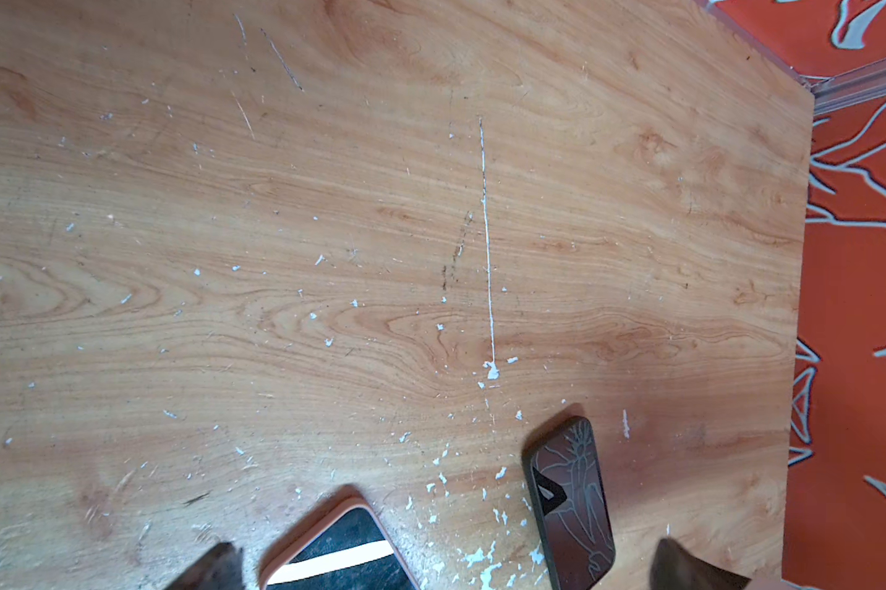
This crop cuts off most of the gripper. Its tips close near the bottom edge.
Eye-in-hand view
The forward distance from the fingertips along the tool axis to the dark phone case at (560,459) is 8 inches.
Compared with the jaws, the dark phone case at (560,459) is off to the right.
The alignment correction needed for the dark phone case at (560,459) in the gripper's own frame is 4 inches to the right and 6 inches down.
